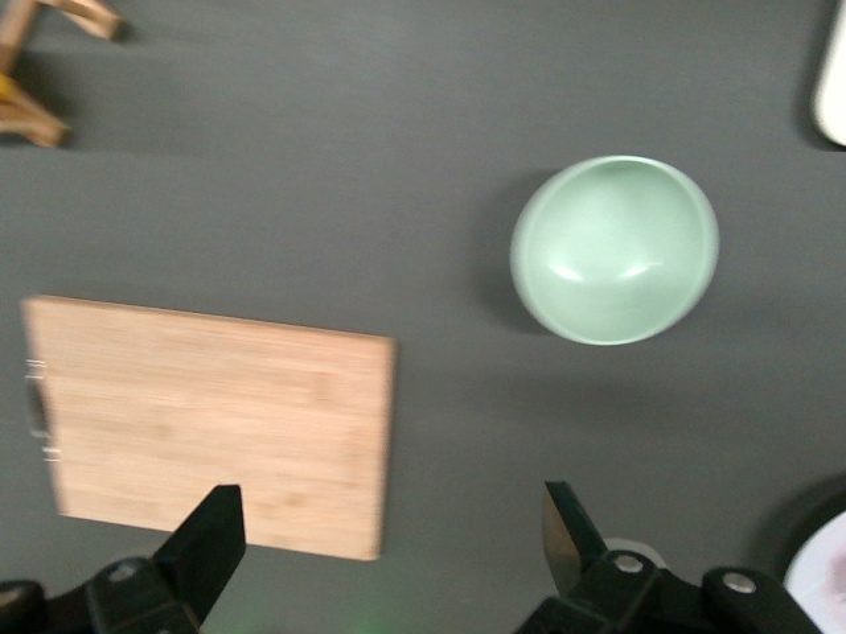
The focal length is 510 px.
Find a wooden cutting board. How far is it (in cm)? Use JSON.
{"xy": [172, 403], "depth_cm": 47.7}
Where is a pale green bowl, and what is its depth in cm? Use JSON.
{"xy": [615, 243], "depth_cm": 40.1}
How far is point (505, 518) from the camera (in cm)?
49.8
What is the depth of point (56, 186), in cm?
43.5
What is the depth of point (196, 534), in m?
0.120
